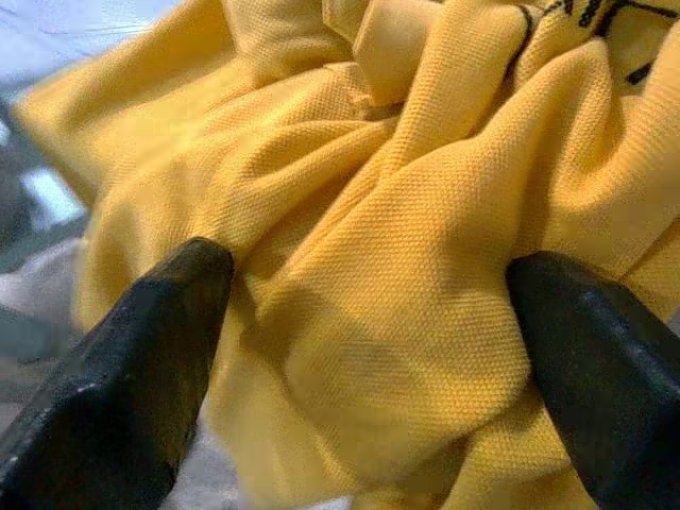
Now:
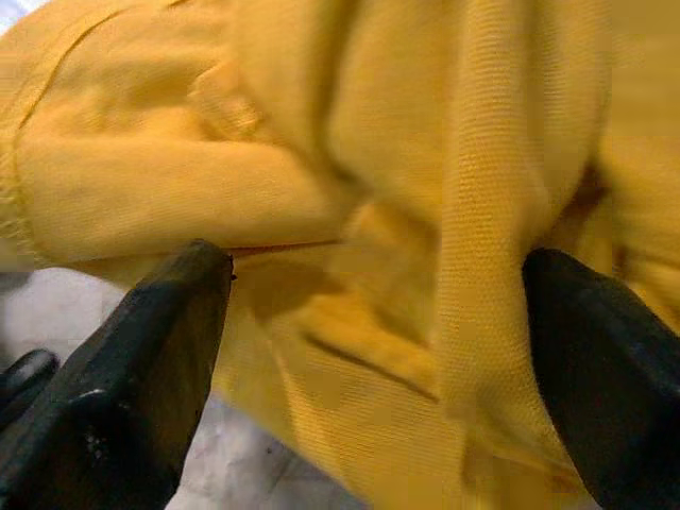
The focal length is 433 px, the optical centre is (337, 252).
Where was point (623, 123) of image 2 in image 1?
out of view
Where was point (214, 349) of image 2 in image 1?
on the gripper
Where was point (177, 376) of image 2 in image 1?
on the gripper
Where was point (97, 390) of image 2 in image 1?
on the gripper
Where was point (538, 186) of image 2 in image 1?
moved
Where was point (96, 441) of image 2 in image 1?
on the gripper
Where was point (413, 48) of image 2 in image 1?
out of view
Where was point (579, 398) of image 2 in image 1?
on the gripper
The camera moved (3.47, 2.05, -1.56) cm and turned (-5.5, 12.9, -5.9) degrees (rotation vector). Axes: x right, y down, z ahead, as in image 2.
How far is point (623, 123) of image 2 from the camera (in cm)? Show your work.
Same point in image 1: out of view, so can't triangulate
Estimated depth ≈ 8.6 cm
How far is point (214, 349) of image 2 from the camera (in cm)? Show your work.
Same point in image 1: it moves with the camera, so can't triangulate
Estimated depth ≈ 9.0 cm
